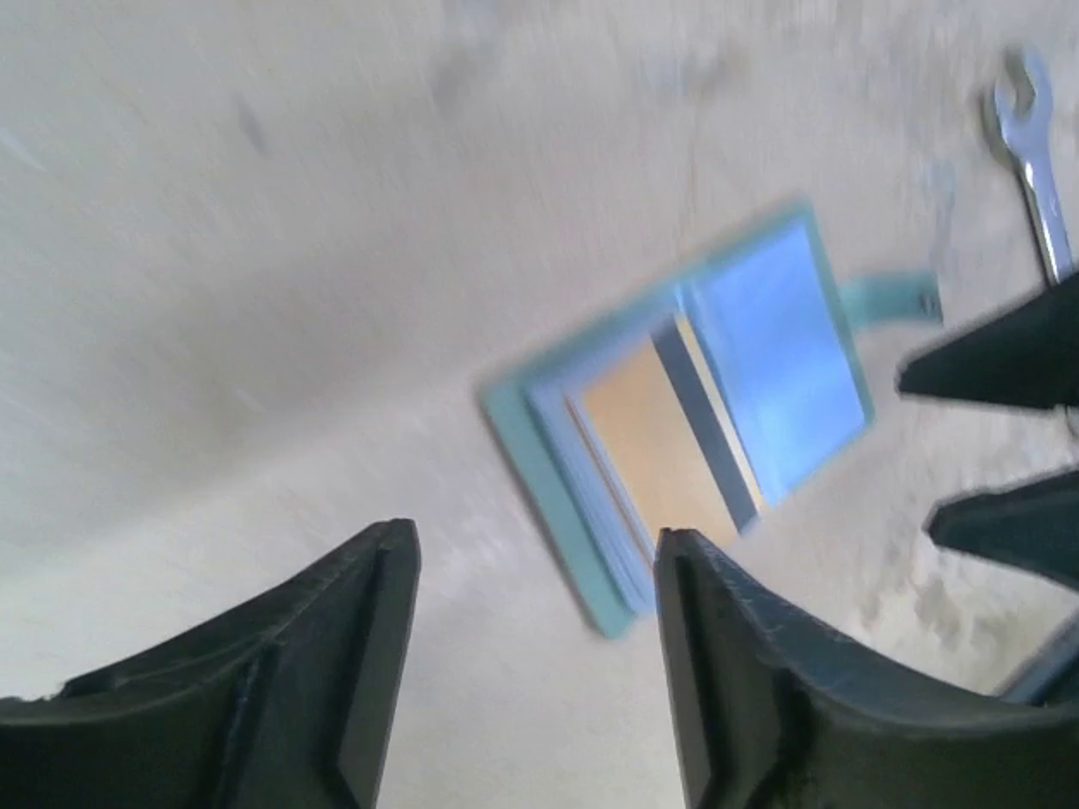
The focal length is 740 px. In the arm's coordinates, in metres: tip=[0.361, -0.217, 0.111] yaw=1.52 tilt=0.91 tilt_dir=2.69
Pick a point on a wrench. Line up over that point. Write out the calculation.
Wrench: at (1021, 98)
Going straight down, the gripper lands at: (409, 483)
Gap right in the image ≈ 0.304 m
Gap up in the image ≈ 0.178 m
Image right, in the arm's axes = (cos(yaw), sin(yaw)) = (cos(1.52), sin(1.52)) = (0.051, 0.999)
Image up, in the arm's axes = (-sin(yaw), cos(yaw)) = (-0.999, 0.051)
Move = gap right × image right + gap up × image up = 0.304 × (0.051, 0.999) + 0.178 × (-0.999, 0.051) = (-0.162, 0.313) m
Target = tip + move = (0.361, -0.217) + (-0.162, 0.313) = (0.199, 0.096) m
Distance to move = √((-0.162)² + 0.313²) = 0.352 m
Lined up to begin with (within 0.02 m)? 0.352 ≥ 0.02, so no
